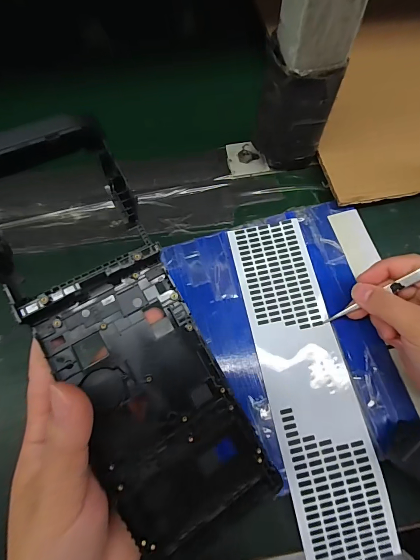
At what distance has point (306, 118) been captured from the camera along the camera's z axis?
0.260 m

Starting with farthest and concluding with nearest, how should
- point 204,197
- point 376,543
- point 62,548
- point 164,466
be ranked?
point 204,197, point 376,543, point 164,466, point 62,548

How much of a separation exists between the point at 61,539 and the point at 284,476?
0.154m

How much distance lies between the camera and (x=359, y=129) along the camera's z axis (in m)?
0.433

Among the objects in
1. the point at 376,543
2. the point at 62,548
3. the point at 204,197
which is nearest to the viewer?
the point at 62,548

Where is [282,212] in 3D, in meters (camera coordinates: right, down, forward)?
(0.070, -0.066, 0.312)

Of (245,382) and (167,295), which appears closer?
(167,295)

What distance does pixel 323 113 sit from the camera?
25.6 centimetres

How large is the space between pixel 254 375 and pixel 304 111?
8.42 inches

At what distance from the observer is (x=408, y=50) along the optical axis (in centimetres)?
44.7

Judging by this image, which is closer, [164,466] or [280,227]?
[164,466]

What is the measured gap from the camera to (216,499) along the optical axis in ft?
0.618

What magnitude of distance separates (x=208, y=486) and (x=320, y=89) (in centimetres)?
26.6

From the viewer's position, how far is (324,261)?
0.963 feet

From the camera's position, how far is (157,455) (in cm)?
18.1

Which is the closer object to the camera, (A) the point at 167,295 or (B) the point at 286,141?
(A) the point at 167,295

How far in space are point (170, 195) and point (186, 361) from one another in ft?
0.622

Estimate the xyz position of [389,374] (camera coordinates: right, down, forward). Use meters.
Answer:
(0.141, 0.073, 0.266)

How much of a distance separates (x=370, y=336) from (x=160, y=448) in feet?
0.604

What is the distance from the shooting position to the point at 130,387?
0.187 m

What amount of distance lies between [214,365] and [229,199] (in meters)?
0.183

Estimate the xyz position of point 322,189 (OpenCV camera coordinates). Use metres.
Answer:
(0.113, -0.092, 0.325)

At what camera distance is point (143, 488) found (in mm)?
178
